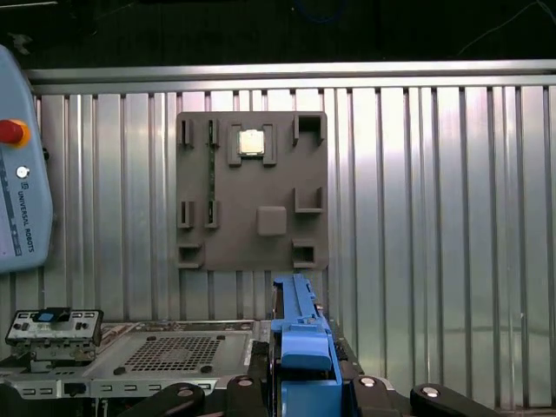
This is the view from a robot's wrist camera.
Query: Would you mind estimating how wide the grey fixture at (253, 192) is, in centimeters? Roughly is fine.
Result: 20
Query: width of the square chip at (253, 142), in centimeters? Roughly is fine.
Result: 3
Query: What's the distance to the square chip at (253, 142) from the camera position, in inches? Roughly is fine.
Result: 18
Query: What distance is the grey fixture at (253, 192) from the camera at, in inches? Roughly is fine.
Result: 18
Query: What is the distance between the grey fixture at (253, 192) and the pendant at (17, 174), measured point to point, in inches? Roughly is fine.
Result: 12
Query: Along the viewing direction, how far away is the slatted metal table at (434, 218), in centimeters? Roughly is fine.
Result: 48
